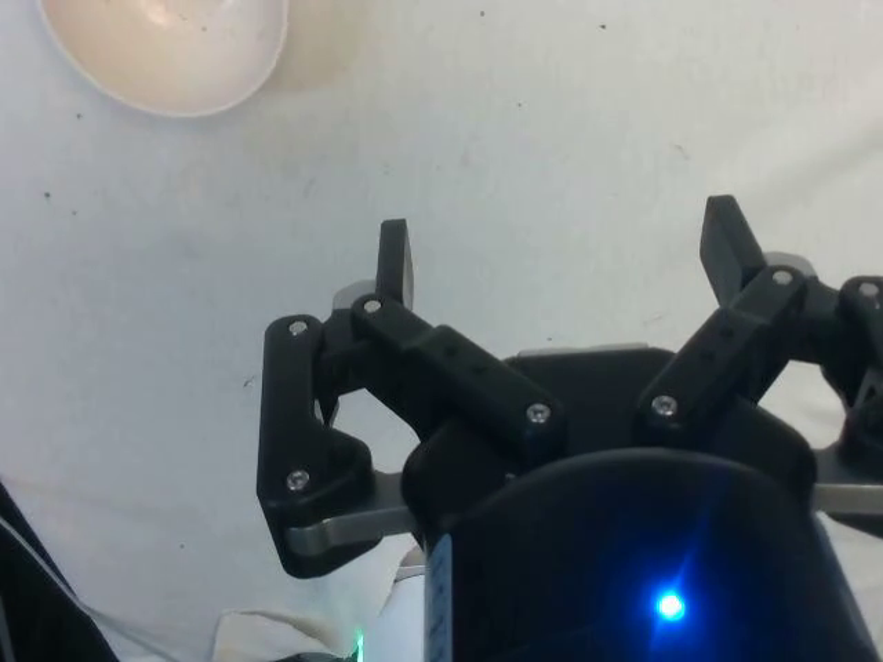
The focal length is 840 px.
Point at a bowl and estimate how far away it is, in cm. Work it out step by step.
Location: (167, 47)
Endpoints: (69, 59), (278, 59)
Span in the image = 278 − 69 = 209 px
True span ≈ 10.3 cm
Distance = focal length × true span / span in the image = 840 × 10.3 / 209 = 41.4 cm
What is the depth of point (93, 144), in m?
0.507
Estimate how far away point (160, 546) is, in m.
0.757
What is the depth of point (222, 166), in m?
0.518
